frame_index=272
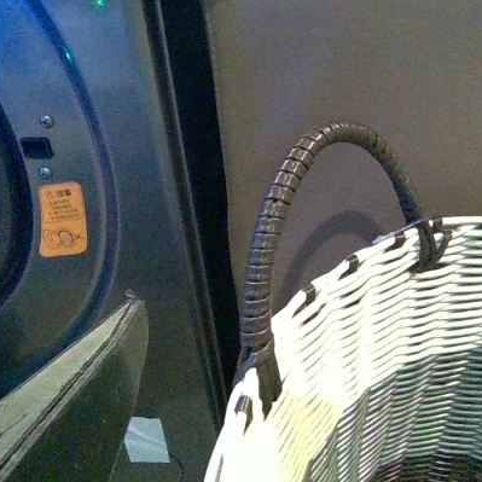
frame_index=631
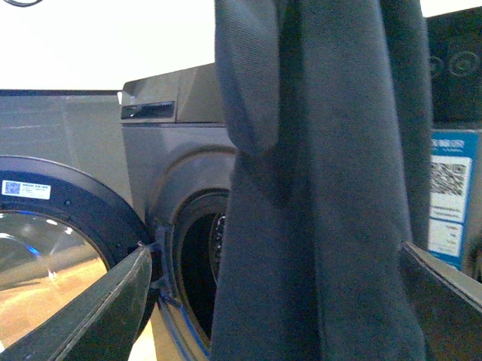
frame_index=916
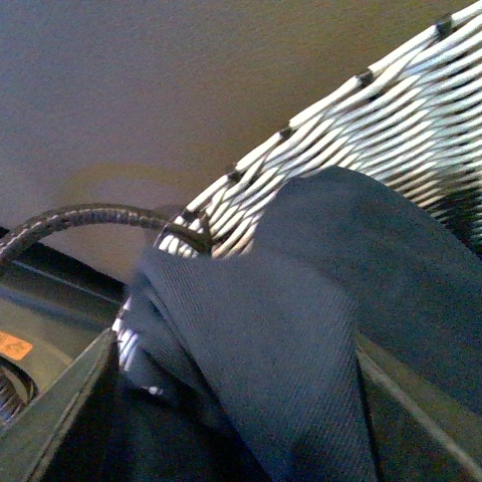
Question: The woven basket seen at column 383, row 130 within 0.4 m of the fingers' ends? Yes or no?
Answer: yes

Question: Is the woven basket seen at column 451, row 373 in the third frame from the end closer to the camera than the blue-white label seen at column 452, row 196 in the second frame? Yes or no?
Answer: no

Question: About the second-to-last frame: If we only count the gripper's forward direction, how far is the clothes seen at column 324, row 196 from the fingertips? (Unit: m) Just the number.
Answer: 0.064

